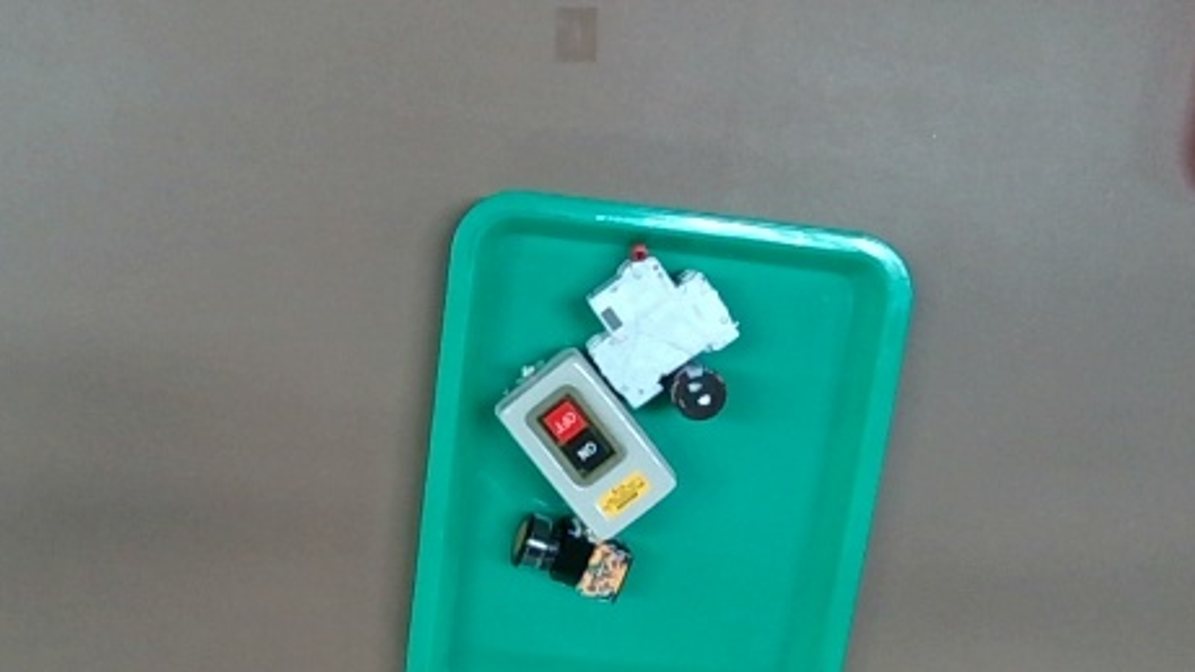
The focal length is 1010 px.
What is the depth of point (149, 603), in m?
0.63
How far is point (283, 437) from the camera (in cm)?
61.1
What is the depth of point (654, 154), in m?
0.58
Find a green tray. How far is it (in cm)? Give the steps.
Location: (714, 665)
Endpoints: (432, 457), (872, 510)
Span in pixels = sqrt((872 - 432)^2 + (510 - 457)^2) = 443 px
Physical span: about 26.3 cm
Depth = focal length * physical span / span in pixels = 1010 * 26.3 / 443 = 60.0 cm
